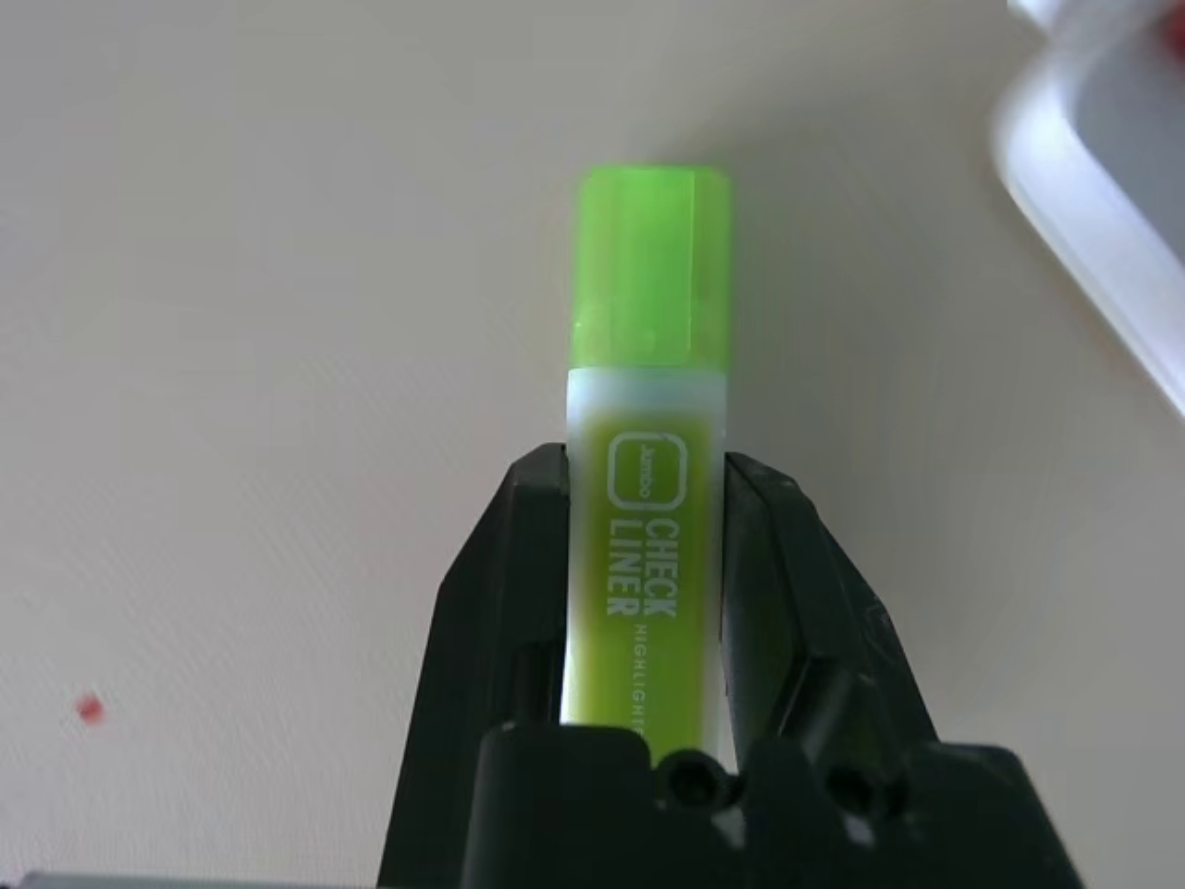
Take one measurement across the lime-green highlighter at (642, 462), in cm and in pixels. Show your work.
Actual size: about 2.2 cm
Edge pixels: (569, 460), (722, 465)
Size in the image = sqrt((722 - 569)^2 + (465 - 460)^2) = 153 px
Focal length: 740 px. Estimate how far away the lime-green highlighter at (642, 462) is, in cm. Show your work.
Depth = focal length * actual size / size in the image = 740 * 2.2 / 153 = 10.6 cm
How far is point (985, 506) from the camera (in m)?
0.121
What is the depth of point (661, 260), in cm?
10.4
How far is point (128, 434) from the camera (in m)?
0.138
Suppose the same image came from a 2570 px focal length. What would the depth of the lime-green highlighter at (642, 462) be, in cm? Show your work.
Depth = focal length * actual size / size in the image = 2570 * 2.2 / 153 = 37.0 cm
